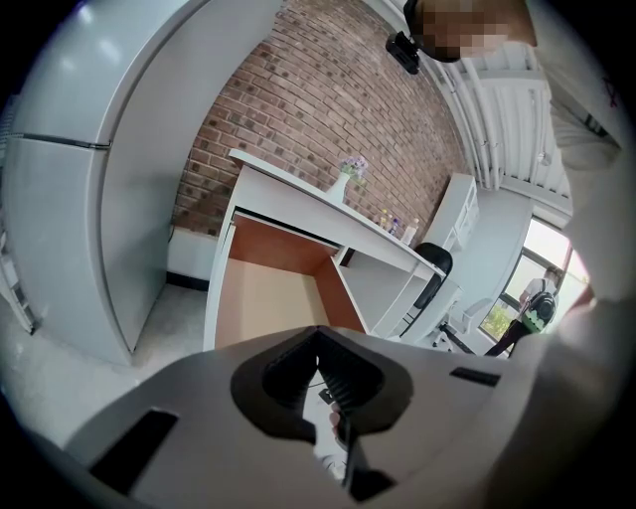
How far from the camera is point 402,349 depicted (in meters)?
0.065

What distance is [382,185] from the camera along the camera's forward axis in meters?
1.053

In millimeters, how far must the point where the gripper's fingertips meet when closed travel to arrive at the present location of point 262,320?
242

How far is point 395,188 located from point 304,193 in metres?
1.135

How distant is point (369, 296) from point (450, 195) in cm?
159.4

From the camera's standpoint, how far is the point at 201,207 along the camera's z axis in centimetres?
64.7

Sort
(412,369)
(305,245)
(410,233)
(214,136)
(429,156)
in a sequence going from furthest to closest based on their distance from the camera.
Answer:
(429,156) > (410,233) > (214,136) > (305,245) > (412,369)

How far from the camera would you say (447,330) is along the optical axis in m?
1.479

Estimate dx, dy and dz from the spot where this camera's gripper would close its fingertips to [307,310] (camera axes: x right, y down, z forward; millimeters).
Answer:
(-35, 96, 270)

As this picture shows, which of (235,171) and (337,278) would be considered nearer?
(337,278)

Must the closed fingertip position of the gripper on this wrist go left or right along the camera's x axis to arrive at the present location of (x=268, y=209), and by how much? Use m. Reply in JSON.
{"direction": "left", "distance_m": 0.109}

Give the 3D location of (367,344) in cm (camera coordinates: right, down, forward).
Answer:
(2.7, 4.9, 7.2)

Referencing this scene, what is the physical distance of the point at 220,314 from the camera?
250mm

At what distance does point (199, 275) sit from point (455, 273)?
10.183 ft

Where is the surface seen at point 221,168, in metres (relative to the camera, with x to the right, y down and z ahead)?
(-0.480, -0.424, 0.612)

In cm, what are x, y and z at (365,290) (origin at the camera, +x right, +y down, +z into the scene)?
(30.8, 24.1, 94.1)

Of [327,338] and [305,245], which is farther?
[305,245]

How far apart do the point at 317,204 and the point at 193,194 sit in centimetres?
70.8

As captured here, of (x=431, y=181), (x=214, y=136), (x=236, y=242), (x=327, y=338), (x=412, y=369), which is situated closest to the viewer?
(x=412, y=369)

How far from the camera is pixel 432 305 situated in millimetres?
1252

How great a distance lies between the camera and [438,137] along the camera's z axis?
107.2 cm

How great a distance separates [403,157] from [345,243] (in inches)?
45.45

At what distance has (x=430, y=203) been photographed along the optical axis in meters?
1.426

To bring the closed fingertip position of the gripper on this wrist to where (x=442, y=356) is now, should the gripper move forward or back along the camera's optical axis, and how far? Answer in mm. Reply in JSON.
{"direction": "back", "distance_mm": 58}

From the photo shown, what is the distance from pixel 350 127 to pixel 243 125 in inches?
24.38

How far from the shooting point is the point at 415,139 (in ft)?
3.224
